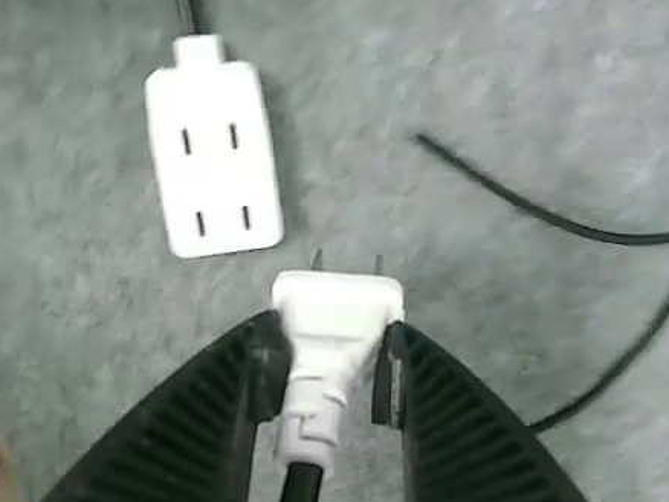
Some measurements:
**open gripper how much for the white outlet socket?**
3.0 cm

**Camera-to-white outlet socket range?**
17.7 cm

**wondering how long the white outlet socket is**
5.6 cm

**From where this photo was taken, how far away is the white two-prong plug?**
12.5 cm

